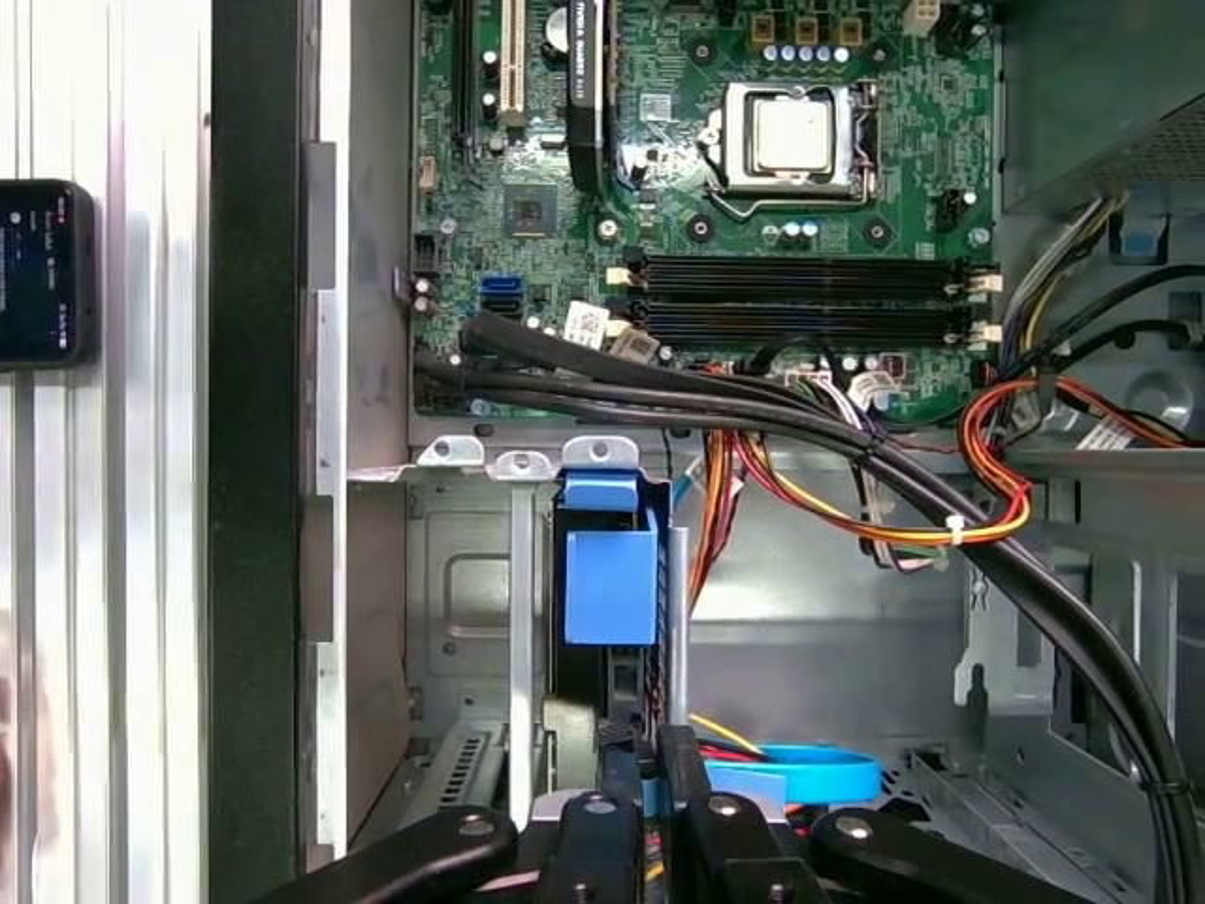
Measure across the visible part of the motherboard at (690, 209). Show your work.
Physical span ~ 24.3 cm
Opposite edges: (415, 209), (991, 209)
Span in the image = 991 - 415 = 576 px
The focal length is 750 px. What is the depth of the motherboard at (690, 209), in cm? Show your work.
Distance from the camera = focal length * physical span / span in the image = 750 * 24.3 / 576 = 31.6 cm
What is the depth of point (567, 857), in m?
0.093
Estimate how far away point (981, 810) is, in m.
0.283
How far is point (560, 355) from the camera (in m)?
0.241
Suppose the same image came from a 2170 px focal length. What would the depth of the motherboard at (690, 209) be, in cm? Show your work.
Distance from the camera = focal length * physical span / span in the image = 2170 * 24.3 / 576 = 91.5 cm
